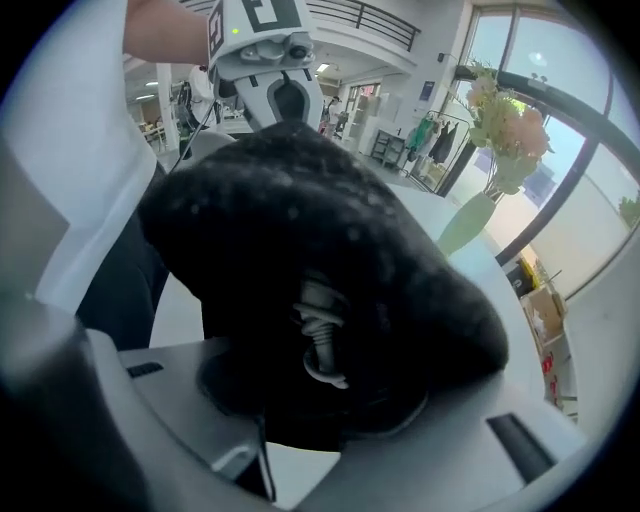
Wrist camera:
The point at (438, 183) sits 2.30 m from the camera.
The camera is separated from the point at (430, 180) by 2.56 m.
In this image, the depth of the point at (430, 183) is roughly 2.55 m.
